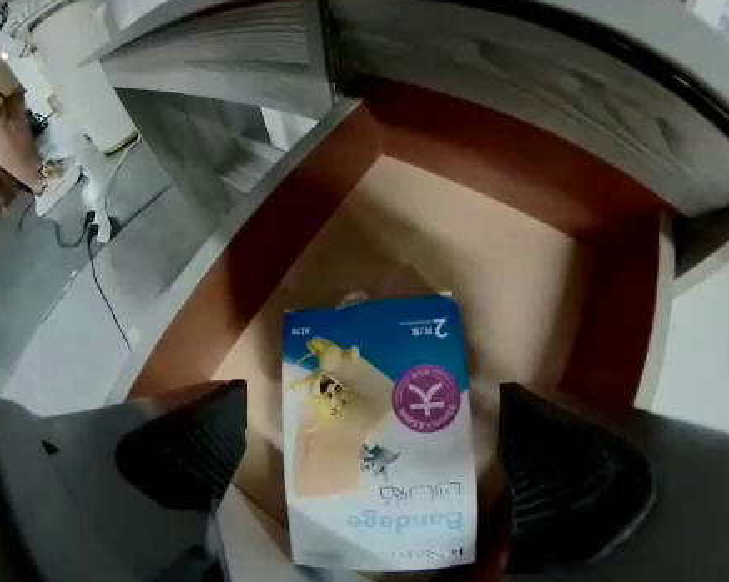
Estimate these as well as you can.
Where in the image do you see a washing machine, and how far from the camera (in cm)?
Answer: No washing machine in view, so I can't say.
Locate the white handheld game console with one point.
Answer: I'd need a view that shows the white handheld game console, and this one doesn't.
Distance from camera: which is greater, the spot at (x=241, y=149) or the spot at (x=544, y=277)? Reply in plain English.
Answer: Of the two, the spot at (x=241, y=149) and the spot at (x=544, y=277), the farther is the spot at (x=241, y=149).
Can you see the open desk drawer? True or false?
Answer: true
